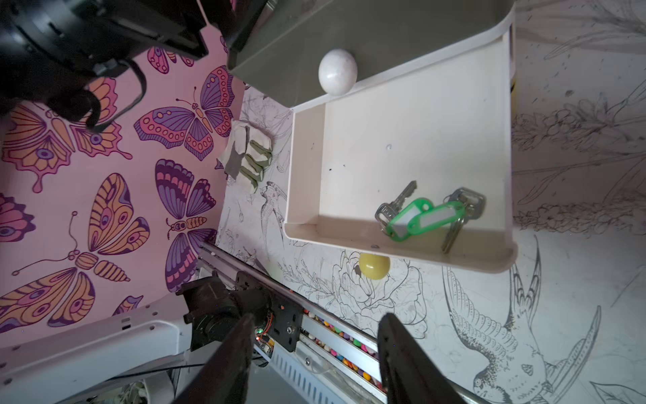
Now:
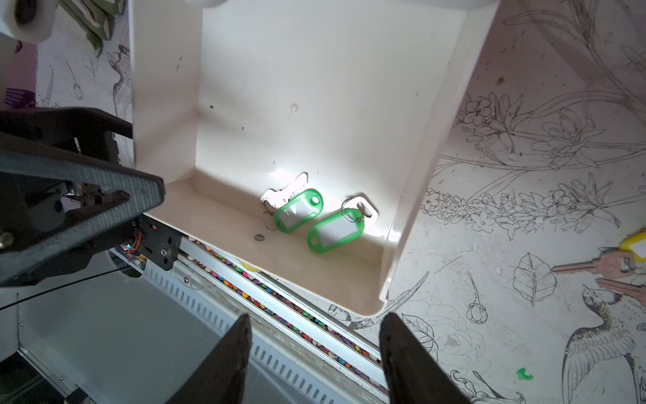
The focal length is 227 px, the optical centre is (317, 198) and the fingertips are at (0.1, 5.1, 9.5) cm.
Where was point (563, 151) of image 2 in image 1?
out of view
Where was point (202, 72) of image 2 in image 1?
[324, 149]
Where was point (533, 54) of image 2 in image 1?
[590, 63]
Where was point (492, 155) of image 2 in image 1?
[604, 151]
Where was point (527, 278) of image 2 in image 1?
out of view
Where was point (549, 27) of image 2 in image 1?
[593, 43]
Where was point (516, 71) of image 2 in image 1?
[581, 80]
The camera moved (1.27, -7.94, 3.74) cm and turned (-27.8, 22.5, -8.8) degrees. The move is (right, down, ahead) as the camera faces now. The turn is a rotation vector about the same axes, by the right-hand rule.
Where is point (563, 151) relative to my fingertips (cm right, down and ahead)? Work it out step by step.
Match in image 1: out of view, so can't triangulate
Estimated depth: about 19.1 cm
Right of the camera: about 20.7 cm
Down from the camera: about -3.7 cm
From the fingertips = (right, down, depth) - fingertips = (20.7, -3.7, 19.1) - (0.1, 5.1, 9.5) = (20.6, -8.8, 9.6) cm
Is that point where the fingertips would close? no
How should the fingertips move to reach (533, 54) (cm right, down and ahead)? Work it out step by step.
Match in image 1: (590, 63)
Lens distortion: small, but non-square pixels can throw off triangulation
Estimated depth: about 18.5 cm
Right of the camera: about 17.6 cm
Down from the camera: about -11.0 cm
From the fingertips = (right, down, depth) - fingertips = (17.6, -11.0, 18.5) - (0.1, 5.1, 9.5) = (17.5, -16.1, 9.0) cm
Is that point where the fingertips would close? no
